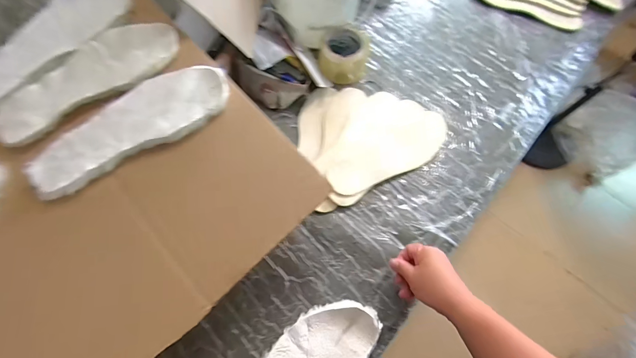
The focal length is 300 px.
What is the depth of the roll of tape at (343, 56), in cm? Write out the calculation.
Opposite edges: (343, 27), (343, 85)
Real span ≈ 12.1 cm
Span in the image = 85 - 27 = 58 px
Distance = focal length × real span / span in the image = 300 × 12.1 / 58 = 62.6 cm
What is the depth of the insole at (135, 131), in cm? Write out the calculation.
Opposite edges: (28, 177), (226, 77)
Real span ≈ 31.1 cm
Span in the image = √((226 - 28)² + (177 - 77)²) = 222 px
Distance = focal length × real span / span in the image = 300 × 31.1 / 222 = 42.0 cm
